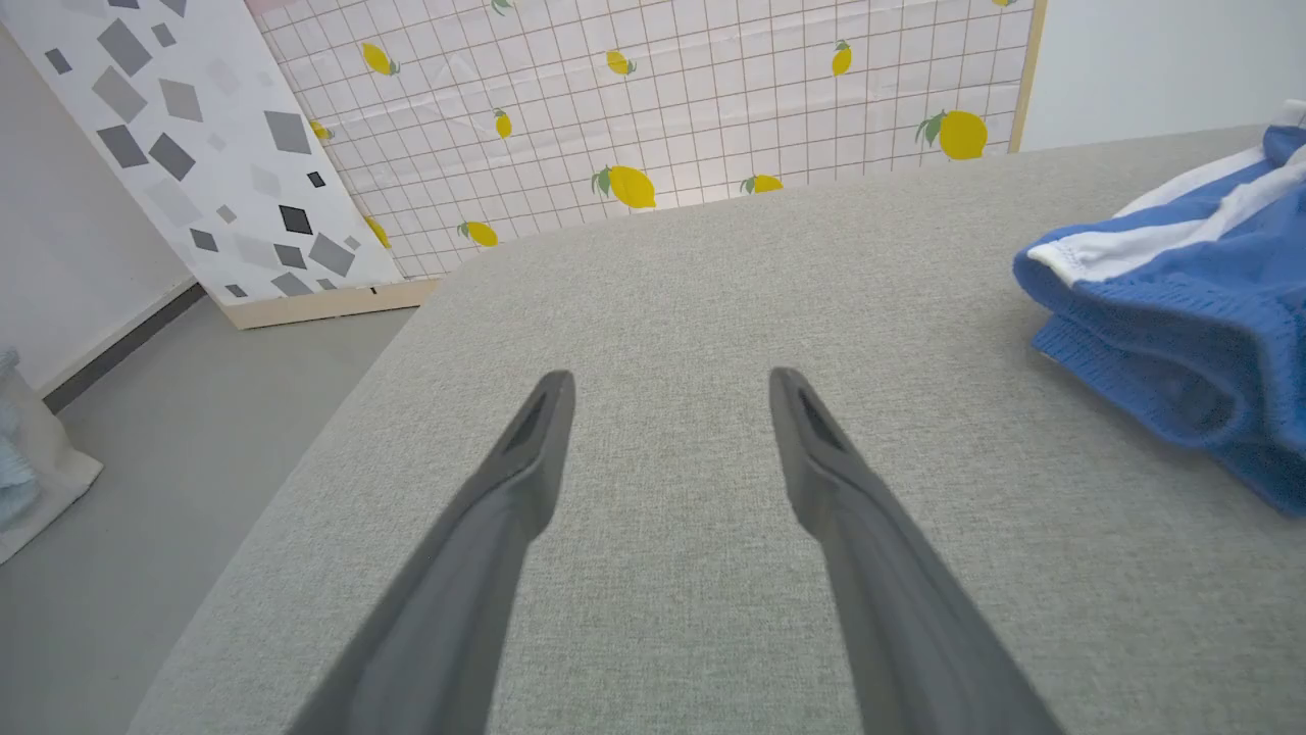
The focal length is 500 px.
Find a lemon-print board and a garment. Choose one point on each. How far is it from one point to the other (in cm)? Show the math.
Lemon-print board: pixel (523, 118), depth ≈ 88.6 cm
Garment: pixel (1167, 284), depth ≈ 16.8 cm
Gap across the image ≈ 56.4 cm
Depth gap = 88.6 - 16.8 = 71.8 cm
Distance = sqrt(gap across the image^2 + depth gap^2) = sqrt(56.4^2 + 71.8^2) = 91.3 cm
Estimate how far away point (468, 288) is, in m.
0.43
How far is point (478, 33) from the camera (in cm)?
80.5
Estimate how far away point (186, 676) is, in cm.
21.8
